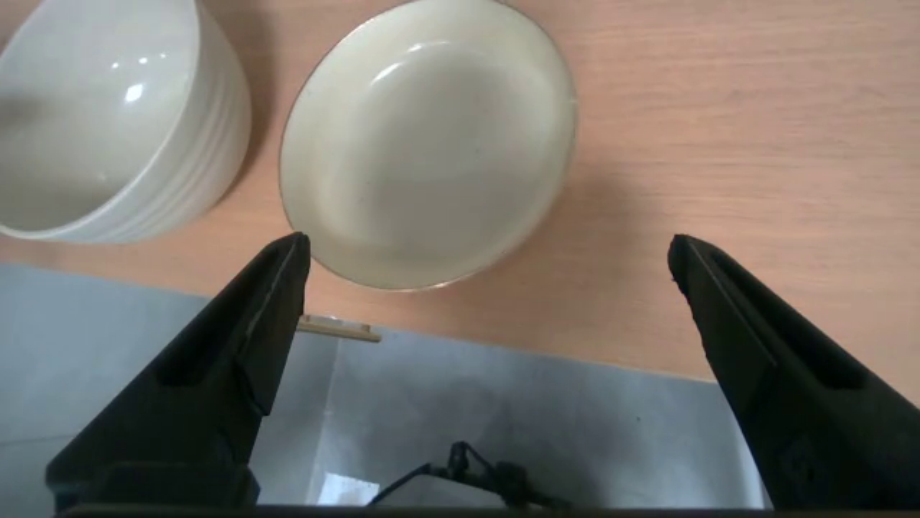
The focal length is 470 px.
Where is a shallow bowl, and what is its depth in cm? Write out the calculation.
Location: (429, 137)
Endpoints: (281, 146), (572, 146)
Apparent span = 572 - 281 = 291 px
Real span ≈ 15.7 cm
Distance from the camera = focal length × real span / apparent span = 470 × 15.7 / 291 = 25.4 cm
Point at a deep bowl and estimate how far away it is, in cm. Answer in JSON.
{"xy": [115, 115], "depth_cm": 31.8}
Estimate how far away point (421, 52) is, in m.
0.285
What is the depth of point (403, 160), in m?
0.271
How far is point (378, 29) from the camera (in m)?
0.270
